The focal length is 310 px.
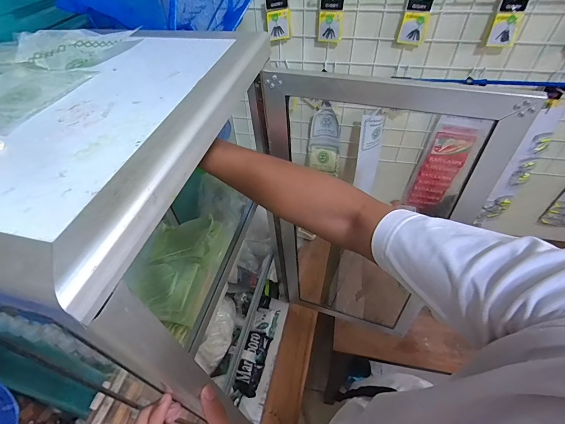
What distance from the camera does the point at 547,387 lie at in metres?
0.214

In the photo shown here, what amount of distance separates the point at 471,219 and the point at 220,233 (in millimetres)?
784

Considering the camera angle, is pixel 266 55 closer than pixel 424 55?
Yes

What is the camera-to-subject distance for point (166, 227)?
2.304ft

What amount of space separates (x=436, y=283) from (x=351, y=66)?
62.6 cm

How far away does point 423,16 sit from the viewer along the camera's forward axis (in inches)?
24.79

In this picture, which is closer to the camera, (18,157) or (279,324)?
(18,157)

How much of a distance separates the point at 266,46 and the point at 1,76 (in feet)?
0.944

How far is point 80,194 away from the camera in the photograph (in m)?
0.200

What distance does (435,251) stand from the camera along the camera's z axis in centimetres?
29.6

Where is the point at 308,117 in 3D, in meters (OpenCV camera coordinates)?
(0.073, -0.269, 0.868)

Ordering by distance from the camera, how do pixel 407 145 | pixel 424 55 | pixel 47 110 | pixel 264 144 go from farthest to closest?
pixel 407 145 > pixel 424 55 > pixel 264 144 > pixel 47 110

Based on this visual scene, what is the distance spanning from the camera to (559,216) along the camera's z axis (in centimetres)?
93.2

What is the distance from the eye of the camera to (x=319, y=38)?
0.700 m

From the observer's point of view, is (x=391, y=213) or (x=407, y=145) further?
(x=407, y=145)

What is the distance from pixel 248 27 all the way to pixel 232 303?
66.6cm

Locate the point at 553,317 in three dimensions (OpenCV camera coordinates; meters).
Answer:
(0.188, 0.073, 0.219)

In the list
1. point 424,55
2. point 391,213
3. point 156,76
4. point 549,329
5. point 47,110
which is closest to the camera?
point 549,329

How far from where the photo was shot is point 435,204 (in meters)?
0.983

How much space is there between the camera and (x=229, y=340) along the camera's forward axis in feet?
2.323

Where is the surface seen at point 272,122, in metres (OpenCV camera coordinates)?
(-0.014, -0.121, 0.418)

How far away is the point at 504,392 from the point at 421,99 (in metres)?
0.274

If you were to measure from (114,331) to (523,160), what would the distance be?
3.199 ft
